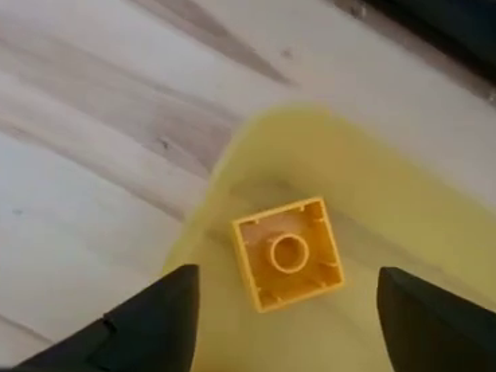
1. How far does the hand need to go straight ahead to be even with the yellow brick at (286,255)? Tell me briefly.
The yellow brick at (286,255): 4.2 cm.
